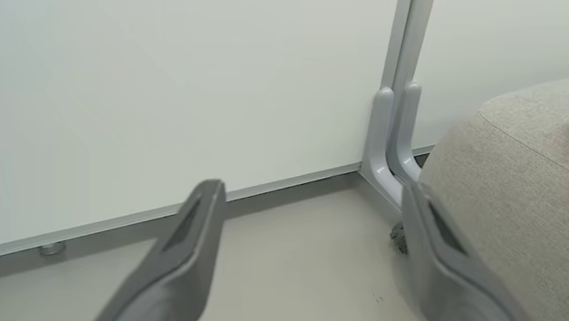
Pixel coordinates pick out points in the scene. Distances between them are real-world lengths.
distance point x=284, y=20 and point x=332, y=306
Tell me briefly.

Best guess: 45.8 centimetres.

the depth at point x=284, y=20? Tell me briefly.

Estimated at 68.8 centimetres.

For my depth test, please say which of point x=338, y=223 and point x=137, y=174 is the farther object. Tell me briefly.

Point x=338, y=223 is more distant.

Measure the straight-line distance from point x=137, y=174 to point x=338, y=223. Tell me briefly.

Approximately 39.8 centimetres.

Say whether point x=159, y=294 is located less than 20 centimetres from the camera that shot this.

yes

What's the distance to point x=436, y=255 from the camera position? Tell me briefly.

9.4 centimetres.

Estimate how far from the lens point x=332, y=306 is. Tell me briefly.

Approximately 70.3 centimetres.

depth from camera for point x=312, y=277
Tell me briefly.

Somewhere near 75.2 centimetres.

